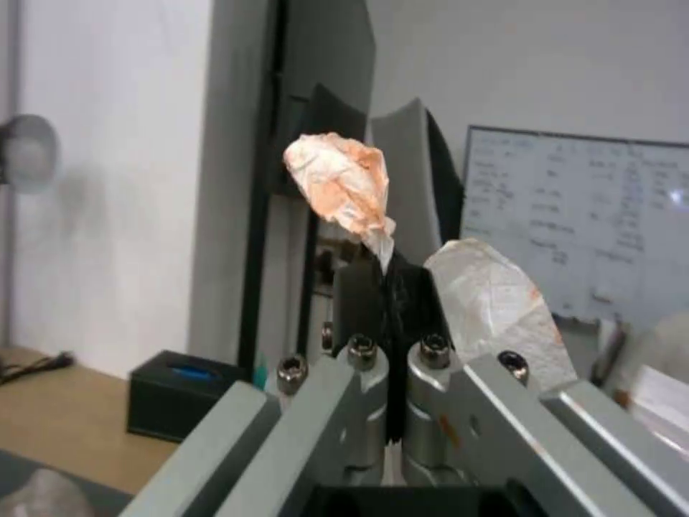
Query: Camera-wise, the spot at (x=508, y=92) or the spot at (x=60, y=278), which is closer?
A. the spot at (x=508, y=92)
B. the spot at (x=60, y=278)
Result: B. the spot at (x=60, y=278)
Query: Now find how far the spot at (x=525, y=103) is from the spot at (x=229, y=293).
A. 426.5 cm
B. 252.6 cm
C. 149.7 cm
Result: B. 252.6 cm
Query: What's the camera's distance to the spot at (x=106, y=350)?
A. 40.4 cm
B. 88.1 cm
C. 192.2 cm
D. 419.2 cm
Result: B. 88.1 cm
